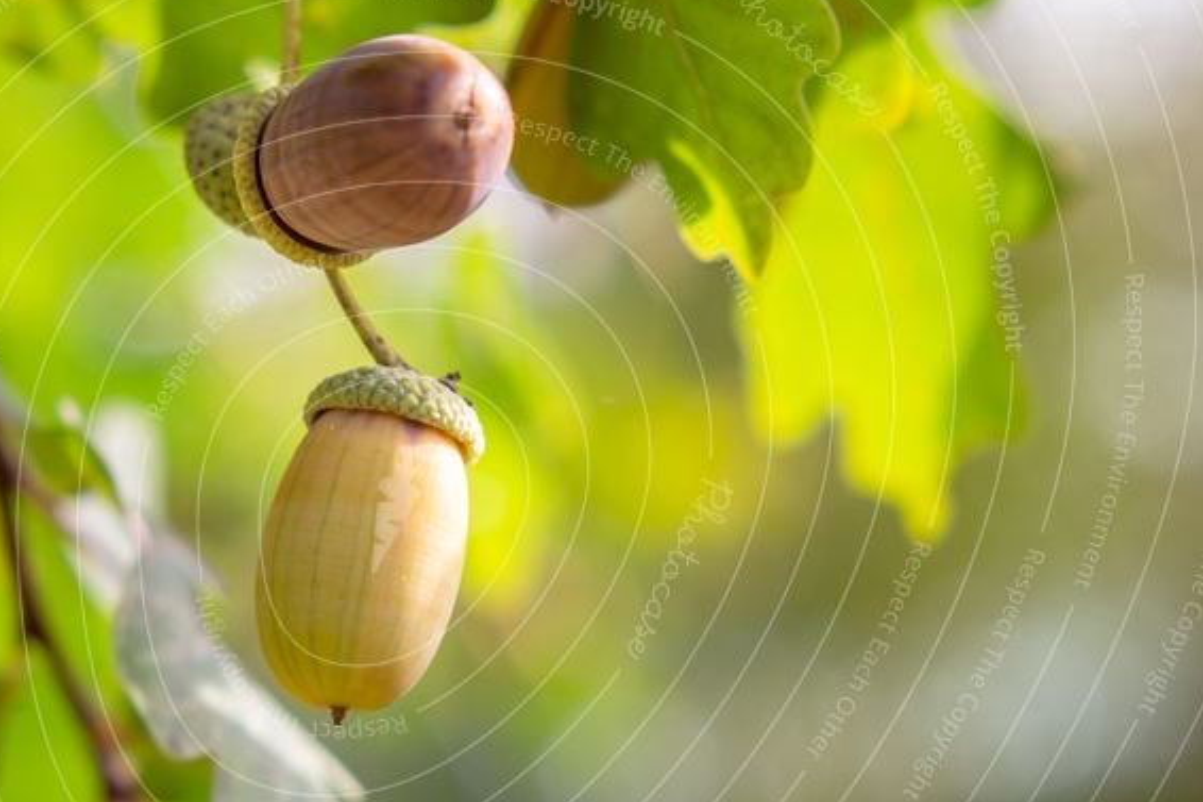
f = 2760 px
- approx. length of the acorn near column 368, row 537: 0.028 m.
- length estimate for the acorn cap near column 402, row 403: 0.013 m.
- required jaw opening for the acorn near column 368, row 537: 0.016 m.
